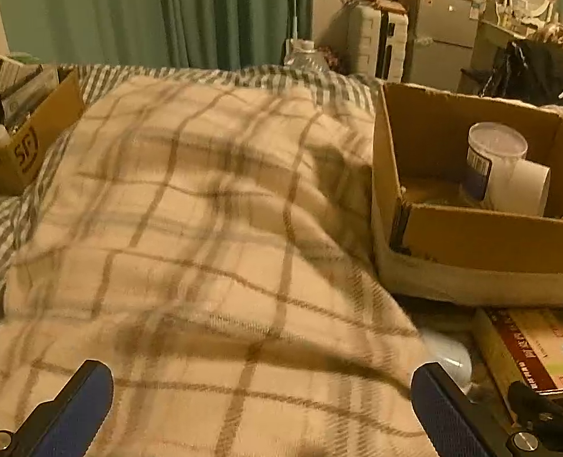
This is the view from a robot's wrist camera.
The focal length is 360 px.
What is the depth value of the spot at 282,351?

Approx. 166 millimeters.

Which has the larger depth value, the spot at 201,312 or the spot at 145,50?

The spot at 145,50.

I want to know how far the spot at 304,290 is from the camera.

Approx. 207 millimeters.

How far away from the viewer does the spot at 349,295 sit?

Approx. 213 millimeters.

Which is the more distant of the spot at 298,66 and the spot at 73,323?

The spot at 298,66.

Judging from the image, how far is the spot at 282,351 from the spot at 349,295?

Approx. 64 millimeters.

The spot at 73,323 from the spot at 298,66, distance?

Approx. 1734 millimeters.

